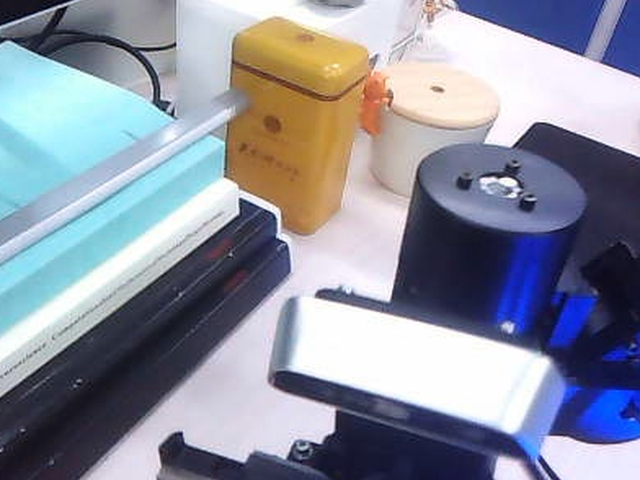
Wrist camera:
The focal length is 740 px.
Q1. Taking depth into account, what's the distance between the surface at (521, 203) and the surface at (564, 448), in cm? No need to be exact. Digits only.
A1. 23

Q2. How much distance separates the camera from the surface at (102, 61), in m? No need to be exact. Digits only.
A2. 0.63

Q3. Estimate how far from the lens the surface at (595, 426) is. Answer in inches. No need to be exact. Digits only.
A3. 12

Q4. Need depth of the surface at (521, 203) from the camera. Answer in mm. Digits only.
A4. 260

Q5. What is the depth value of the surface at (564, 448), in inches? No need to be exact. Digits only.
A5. 17

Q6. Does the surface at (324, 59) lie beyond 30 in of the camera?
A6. nope

